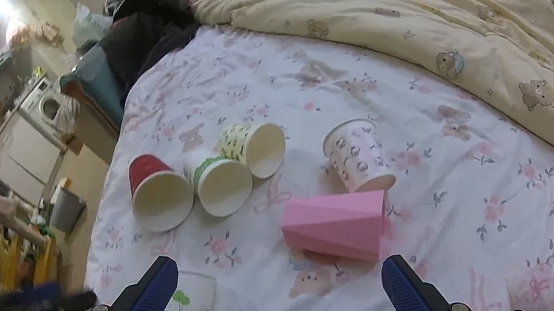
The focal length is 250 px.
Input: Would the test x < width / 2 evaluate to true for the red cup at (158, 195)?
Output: Yes
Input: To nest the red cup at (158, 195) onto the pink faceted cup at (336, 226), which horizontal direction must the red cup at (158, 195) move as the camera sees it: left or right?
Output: Right
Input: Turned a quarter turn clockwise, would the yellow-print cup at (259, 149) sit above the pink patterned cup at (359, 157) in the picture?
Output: Yes
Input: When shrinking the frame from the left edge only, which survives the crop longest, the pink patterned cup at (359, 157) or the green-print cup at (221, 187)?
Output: The pink patterned cup
